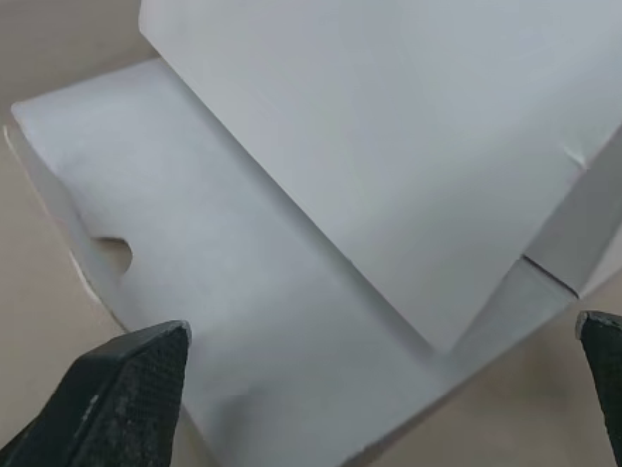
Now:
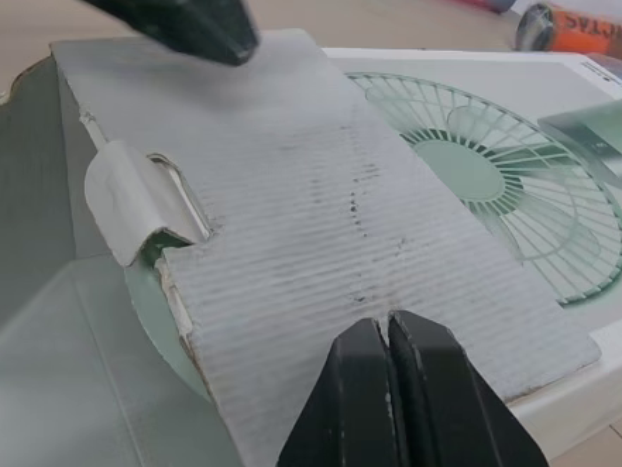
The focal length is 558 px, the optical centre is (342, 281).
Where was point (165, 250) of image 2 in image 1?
moved
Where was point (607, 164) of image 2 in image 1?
out of view
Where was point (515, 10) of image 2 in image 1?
out of view
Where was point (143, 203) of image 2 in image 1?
moved
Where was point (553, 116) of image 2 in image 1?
out of view
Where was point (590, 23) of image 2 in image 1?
out of view
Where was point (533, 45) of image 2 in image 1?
out of view
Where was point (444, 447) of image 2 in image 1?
on the gripper
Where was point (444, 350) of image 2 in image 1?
on the gripper
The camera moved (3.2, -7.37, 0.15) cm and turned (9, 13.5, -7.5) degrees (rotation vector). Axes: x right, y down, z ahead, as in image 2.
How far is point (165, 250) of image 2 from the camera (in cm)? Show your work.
In image 1: it moved, so can't triangulate
Estimated depth ≈ 11.1 cm
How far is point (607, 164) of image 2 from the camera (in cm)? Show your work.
In image 1: out of view, so can't triangulate
Estimated depth ≈ 19.2 cm
